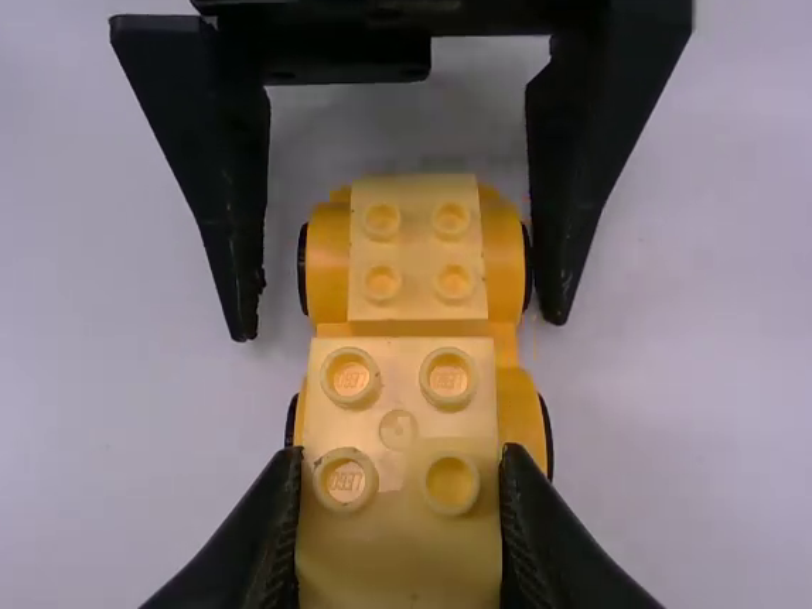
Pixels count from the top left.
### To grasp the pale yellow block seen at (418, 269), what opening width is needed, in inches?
1.2 in

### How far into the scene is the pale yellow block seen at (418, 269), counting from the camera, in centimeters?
12.8 cm

